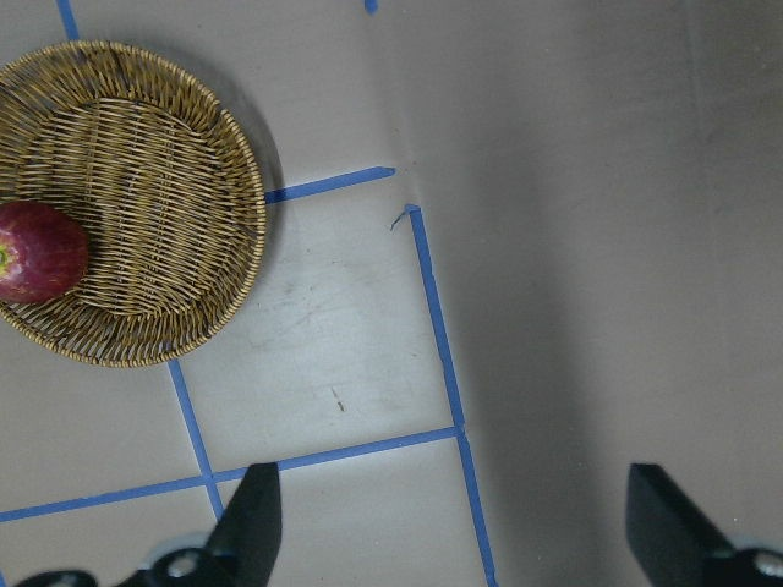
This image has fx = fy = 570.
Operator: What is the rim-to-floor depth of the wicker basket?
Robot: Approx. 1.3 inches.
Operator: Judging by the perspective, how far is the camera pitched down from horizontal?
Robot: Approx. 77 degrees.
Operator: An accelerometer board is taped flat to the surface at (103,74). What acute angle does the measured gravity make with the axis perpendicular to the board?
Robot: Approx. 45 degrees.
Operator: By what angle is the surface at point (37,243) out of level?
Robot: Approx. 50 degrees.
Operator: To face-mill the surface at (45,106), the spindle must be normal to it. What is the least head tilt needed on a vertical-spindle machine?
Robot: Approx. 28 degrees.
